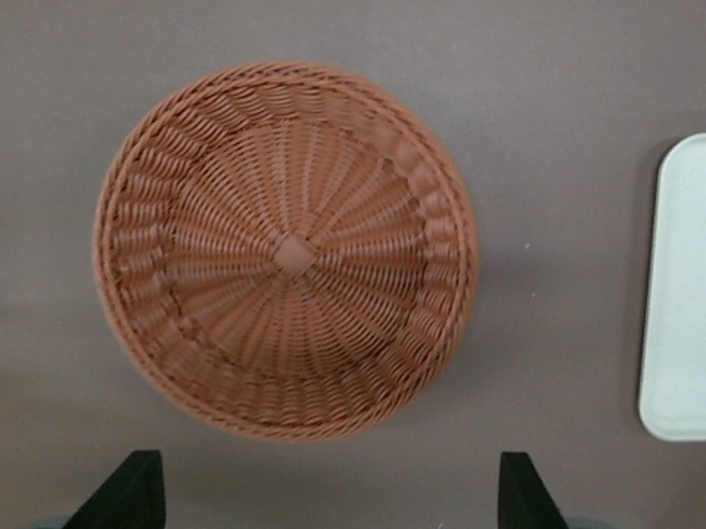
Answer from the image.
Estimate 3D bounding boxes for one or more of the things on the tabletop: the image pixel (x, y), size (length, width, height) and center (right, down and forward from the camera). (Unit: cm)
1. brown wicker basket: [285, 251]; [28.4, 28.0, 6.0]; [-5.1, -0.7, 46.2] cm

